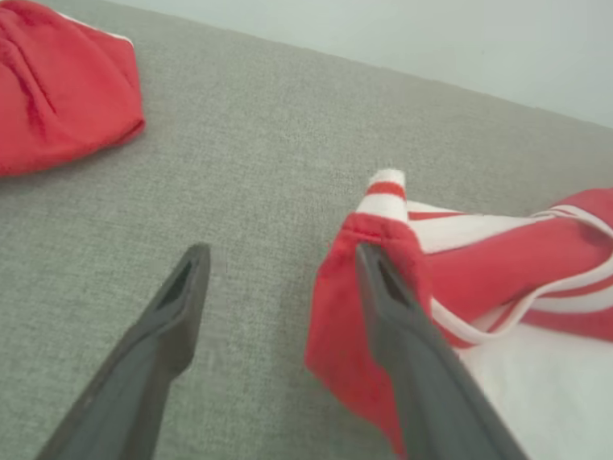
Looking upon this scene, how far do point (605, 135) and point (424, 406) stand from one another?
1.356ft

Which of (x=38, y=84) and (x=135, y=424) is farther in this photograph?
(x=38, y=84)

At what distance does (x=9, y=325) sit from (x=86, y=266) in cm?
3.3

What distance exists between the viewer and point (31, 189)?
0.540 feet

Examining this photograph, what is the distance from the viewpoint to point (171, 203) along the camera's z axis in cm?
17.8

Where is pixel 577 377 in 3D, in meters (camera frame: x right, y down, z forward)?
(0.098, 0.053, 0.141)

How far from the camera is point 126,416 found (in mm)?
61

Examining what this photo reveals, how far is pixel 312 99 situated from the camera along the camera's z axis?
0.27 meters

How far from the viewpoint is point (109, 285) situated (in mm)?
146

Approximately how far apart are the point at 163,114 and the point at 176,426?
0.559 feet

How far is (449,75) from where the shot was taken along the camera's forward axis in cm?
53.2

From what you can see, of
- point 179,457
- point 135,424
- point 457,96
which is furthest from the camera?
point 457,96

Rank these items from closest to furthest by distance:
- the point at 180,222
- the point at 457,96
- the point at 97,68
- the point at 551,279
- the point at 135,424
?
the point at 135,424 → the point at 551,279 → the point at 180,222 → the point at 97,68 → the point at 457,96

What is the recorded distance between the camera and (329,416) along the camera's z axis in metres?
0.14

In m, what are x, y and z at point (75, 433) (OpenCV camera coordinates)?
(-0.035, 0.031, 0.055)

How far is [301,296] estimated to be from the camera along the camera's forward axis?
162 mm

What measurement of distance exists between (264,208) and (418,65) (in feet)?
1.40

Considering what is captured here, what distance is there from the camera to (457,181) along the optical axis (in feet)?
0.79

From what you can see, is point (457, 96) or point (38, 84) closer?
point (38, 84)

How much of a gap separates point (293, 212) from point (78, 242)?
0.317 feet

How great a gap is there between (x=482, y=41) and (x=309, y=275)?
0.47 meters

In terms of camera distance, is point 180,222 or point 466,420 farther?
point 180,222

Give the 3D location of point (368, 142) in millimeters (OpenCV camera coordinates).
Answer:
(39, -55, 250)
